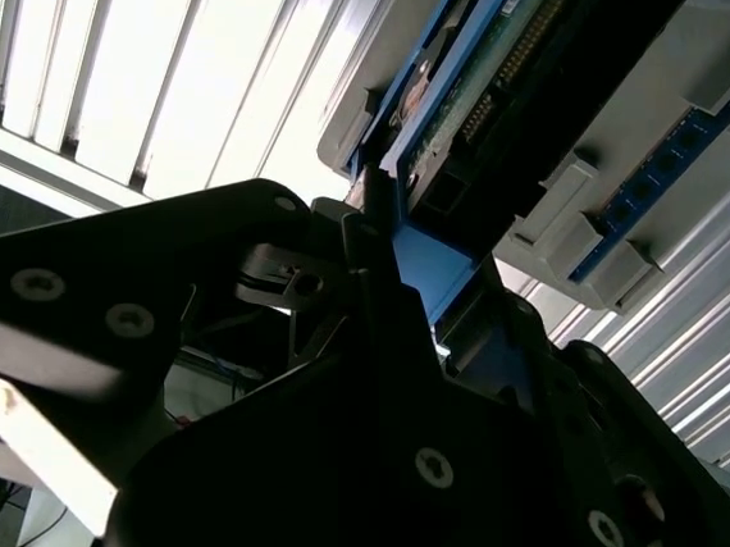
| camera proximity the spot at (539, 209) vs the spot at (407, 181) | spot at (407, 181) |
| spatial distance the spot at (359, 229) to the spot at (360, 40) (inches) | 6.7 |
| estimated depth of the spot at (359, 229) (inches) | 4.4 |
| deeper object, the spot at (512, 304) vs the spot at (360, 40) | spot at (360, 40) |
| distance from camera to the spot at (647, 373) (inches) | 13.9 |
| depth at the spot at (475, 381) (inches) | 4.5 |
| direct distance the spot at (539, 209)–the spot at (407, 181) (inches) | 6.4 |
